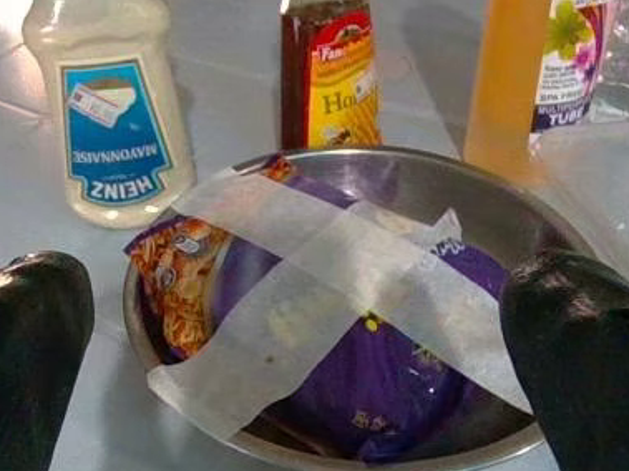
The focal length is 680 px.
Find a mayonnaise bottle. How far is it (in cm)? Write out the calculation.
Location: (97, 24)
Edge pixels: (40, 66), (165, 46)
Apparent size = sqrt((165 - 40)**2 + (66 - 46)**2) = 127 px
Physical size ~ 5.2 cm
Depth = focal length * physical size / apparent size = 680 * 5.2 / 127 = 27.8 cm
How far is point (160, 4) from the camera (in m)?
0.28
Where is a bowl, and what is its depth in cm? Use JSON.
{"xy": [419, 184], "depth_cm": 29.1}
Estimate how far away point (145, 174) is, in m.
0.31
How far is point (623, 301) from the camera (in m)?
0.08
